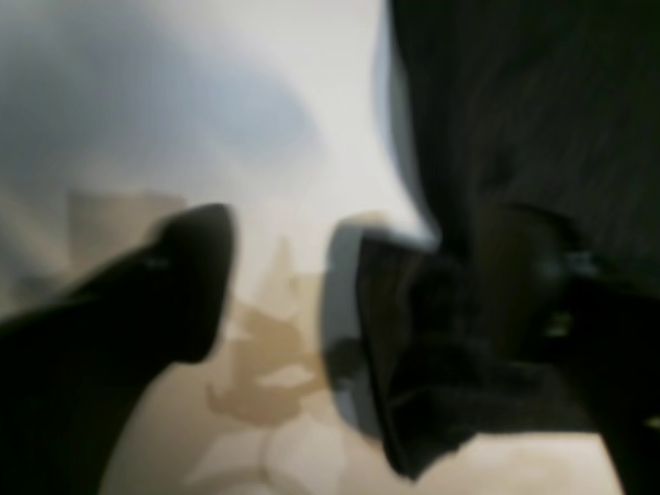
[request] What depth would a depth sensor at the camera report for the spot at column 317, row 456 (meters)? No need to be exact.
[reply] 0.19
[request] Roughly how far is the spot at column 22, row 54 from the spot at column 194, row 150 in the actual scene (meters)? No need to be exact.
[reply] 0.08
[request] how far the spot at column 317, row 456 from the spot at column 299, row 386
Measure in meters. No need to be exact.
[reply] 0.04
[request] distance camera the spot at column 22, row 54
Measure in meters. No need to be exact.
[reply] 0.17
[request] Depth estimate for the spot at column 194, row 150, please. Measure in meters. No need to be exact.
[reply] 0.17
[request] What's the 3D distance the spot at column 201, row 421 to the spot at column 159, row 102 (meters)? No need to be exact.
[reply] 0.15
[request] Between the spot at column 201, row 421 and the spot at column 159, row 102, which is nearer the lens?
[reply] spot at column 159, row 102
